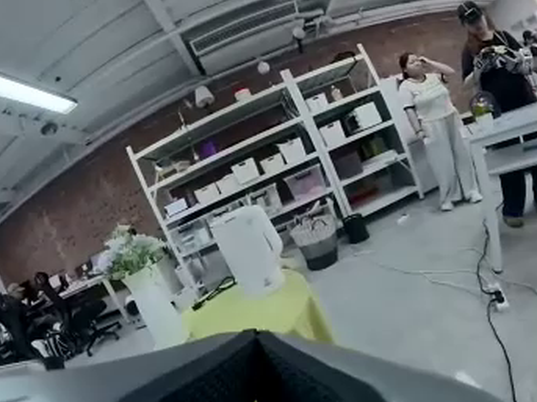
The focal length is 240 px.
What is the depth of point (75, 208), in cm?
319.2
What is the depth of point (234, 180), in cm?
250.1
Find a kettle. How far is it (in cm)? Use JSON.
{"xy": [248, 247], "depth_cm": 63.9}
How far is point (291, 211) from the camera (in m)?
2.68
